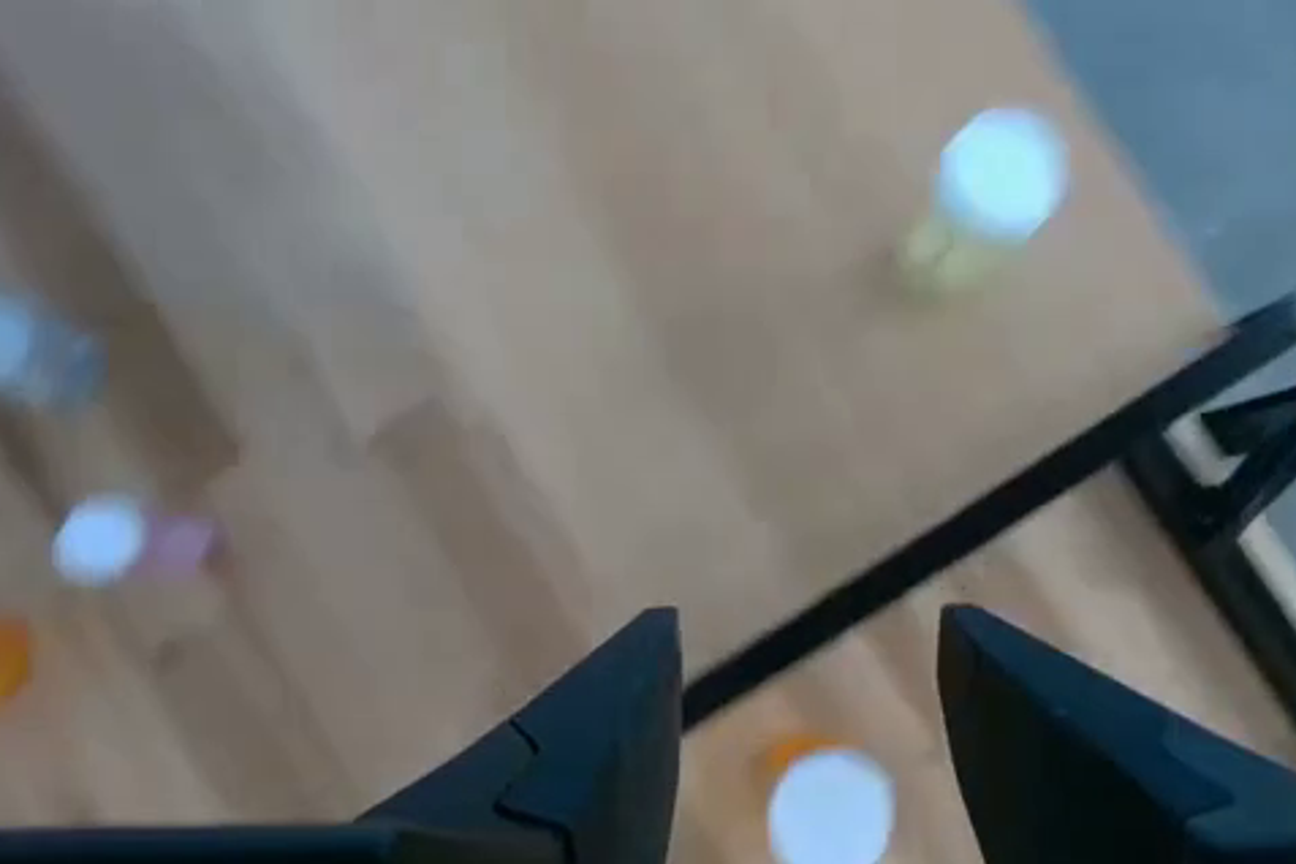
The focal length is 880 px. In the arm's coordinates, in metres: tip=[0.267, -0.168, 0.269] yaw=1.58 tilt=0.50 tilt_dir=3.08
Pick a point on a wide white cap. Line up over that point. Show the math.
Wide white cap: pixel (104, 533)
Going straight down, the gripper lands at: (767, 629)
Offset right in the image: about -0.232 m
Offset up in the image: about 0.031 m
Image right, in the arm's axes = (cos(yaw), sin(yaw)) = (cos(1.58), sin(1.58)) = (-0.009, 1.000)
Image up, in the arm's axes = (-sin(yaw), cos(yaw)) = (-1.000, -0.009)
Move = offset right * image right + offset up * image up = -0.232 * (-0.009, 1.000) + 0.031 * (-1.000, -0.009) = (-0.029, -0.232) m
New position = tip + move = (0.267, -0.168) + (-0.029, -0.232) = (0.238, -0.400) m
Distance to move = sqrt((-0.029)^2 + (-0.232)^2) = 0.234 m
Lined up to begin with (within 0.02 m)? 0.234 >= 0.02, so no
